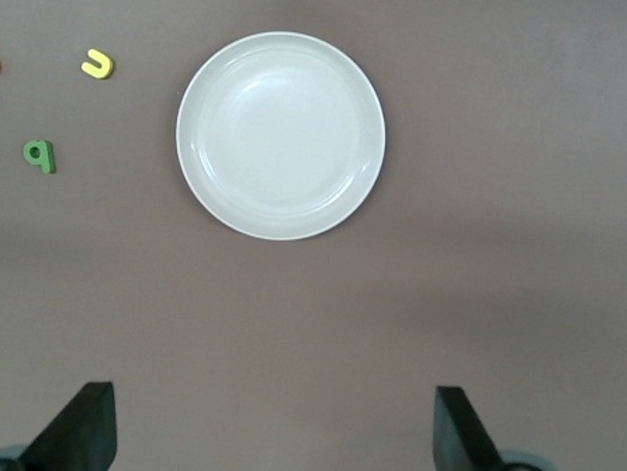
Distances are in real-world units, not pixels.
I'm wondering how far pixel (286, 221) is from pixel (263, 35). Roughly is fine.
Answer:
18 cm
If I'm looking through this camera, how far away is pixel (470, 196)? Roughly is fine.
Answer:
56 cm
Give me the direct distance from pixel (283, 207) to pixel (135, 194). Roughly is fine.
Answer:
15 cm
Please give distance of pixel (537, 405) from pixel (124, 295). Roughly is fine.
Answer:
47 cm
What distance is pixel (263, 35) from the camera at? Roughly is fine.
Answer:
49 cm
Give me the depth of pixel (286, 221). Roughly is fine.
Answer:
55 cm
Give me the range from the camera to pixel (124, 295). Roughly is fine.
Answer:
58 cm
